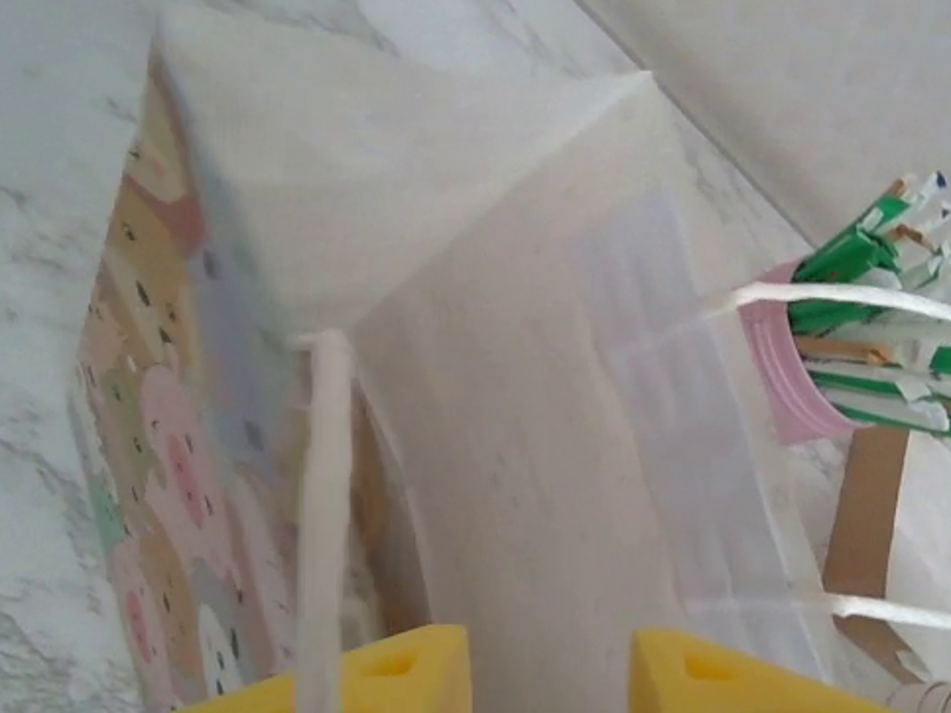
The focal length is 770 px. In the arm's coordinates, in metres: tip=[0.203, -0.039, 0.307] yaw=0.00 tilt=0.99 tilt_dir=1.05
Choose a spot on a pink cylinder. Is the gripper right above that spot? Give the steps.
Pink cylinder: pixel (804, 410)
Going straight down, the gripper lands at: (135, 658)
Offset right in the picture ≈ 0.288 m
Offset up in the picture ≈ 0.136 m
Picture right, in the arm's axes = (cos(yaw), sin(yaw)) = (cos(0.00), sin(0.00)) = (1.000, 0.000)
Picture up, in the arm's axes = (-sin(yaw), cos(yaw)) = (0.000, 1.000)
Move = offset right · picture right + offset up · picture up = 0.288 · (1.000, 0.000) + 0.136 · (0.000, 1.000) = (0.288, 0.136) m
New position = tip + move = (0.203, -0.039) + (0.288, 0.136) = (0.491, 0.097) m
Distance to move = √(0.288² + 0.136²) = 0.318 m
Lined up (within 0.02 m)? 0.318 ≥ 0.02, so no
